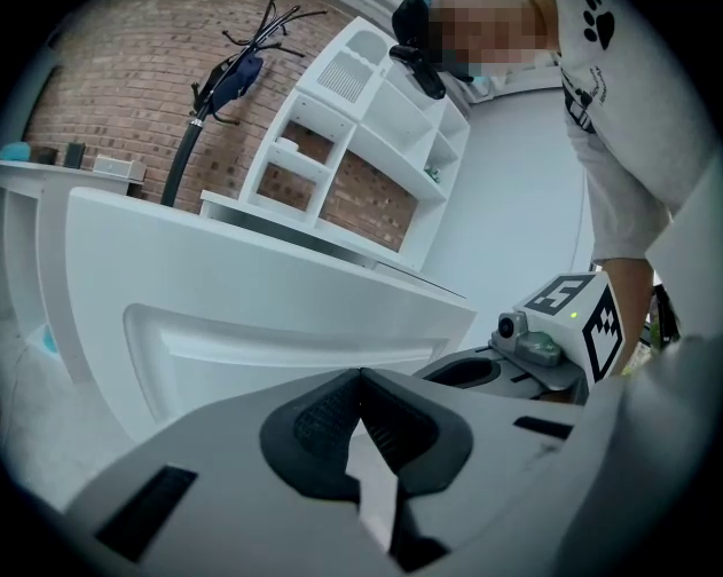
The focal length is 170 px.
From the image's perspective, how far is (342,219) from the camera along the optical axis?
3.462 feet

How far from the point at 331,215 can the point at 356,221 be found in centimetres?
18.0

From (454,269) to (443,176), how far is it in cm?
69.0

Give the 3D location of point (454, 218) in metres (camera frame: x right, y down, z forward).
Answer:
(0.786, -0.592, 1.307)

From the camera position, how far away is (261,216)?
0.284 m

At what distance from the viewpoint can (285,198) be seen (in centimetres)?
84.4

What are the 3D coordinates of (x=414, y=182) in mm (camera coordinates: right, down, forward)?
(334, -666, 966)

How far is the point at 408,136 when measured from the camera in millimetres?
910

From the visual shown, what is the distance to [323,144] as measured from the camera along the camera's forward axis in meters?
0.806

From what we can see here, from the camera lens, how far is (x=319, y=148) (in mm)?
804

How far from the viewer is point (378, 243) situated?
1.256 metres

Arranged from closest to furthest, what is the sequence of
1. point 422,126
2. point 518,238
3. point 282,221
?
1. point 282,221
2. point 422,126
3. point 518,238

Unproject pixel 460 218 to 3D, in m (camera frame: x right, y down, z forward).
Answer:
(0.817, -0.578, 1.267)

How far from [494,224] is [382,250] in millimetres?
855

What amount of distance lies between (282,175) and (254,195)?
0.204m

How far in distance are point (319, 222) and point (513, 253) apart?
124.8 cm

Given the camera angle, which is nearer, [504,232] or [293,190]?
[293,190]

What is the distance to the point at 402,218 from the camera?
1278 millimetres

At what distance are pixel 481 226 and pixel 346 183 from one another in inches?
40.47

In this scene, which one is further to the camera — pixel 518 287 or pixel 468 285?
pixel 468 285

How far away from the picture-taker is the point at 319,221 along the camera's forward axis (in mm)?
911

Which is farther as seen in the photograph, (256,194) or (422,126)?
(422,126)

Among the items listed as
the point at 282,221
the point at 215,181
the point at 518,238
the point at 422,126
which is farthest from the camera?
the point at 518,238
